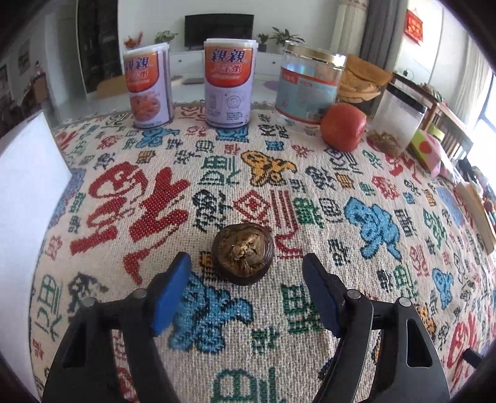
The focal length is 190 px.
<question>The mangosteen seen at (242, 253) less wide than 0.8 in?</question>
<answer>No</answer>
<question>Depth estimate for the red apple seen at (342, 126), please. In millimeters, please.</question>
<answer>About 198 mm</answer>
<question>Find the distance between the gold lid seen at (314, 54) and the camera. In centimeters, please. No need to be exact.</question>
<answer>About 17 cm</answer>
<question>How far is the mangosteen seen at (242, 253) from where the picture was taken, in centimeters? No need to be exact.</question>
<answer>About 11 cm</answer>
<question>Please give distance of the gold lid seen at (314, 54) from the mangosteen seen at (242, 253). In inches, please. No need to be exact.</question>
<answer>About 9 in</answer>
